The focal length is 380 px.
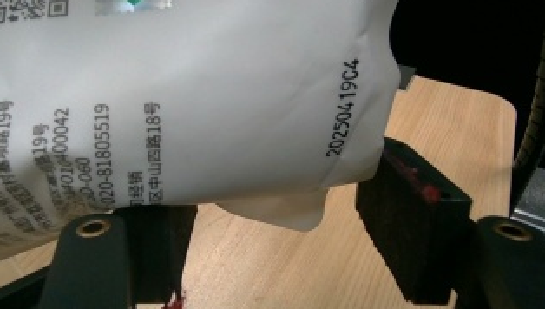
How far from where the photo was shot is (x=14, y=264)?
176mm

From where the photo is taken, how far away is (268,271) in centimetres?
18.5

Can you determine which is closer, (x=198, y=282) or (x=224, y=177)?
(x=224, y=177)

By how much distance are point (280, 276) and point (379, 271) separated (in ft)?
0.158

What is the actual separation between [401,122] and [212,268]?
0.183 m

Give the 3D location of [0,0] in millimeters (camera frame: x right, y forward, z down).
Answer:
(-44, 57, -25)

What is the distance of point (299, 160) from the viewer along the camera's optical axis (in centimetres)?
6.7

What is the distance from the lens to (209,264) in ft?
0.610

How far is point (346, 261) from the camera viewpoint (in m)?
0.192

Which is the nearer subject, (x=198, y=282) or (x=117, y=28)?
(x=117, y=28)

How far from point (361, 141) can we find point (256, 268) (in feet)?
0.428

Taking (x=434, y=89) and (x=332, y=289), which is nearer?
(x=332, y=289)

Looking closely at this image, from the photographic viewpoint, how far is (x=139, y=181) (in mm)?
60

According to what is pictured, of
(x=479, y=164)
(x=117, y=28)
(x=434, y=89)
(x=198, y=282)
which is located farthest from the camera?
(x=434, y=89)

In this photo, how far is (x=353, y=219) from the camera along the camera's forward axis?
213 mm

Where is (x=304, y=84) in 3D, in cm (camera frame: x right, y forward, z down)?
(0.5, 6.2, -1.1)

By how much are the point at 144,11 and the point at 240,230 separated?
15.9 centimetres

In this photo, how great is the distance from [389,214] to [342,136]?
0.084 feet

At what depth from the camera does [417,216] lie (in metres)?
0.074

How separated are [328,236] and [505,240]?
5.57 inches

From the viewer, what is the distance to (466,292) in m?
0.071

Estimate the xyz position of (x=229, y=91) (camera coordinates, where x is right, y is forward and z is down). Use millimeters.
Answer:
(-7, 58, -10)

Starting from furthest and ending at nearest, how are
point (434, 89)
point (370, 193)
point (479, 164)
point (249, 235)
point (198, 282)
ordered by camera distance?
1. point (434, 89)
2. point (479, 164)
3. point (249, 235)
4. point (198, 282)
5. point (370, 193)
